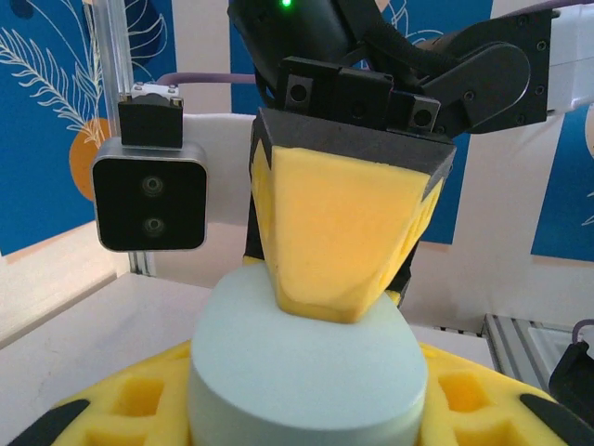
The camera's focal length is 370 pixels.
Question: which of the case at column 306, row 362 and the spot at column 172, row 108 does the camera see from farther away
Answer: the spot at column 172, row 108

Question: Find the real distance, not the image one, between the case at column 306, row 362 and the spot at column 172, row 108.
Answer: 11.2 cm

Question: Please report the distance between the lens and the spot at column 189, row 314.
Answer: 63.7 cm

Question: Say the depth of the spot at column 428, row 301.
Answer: 68.3 cm

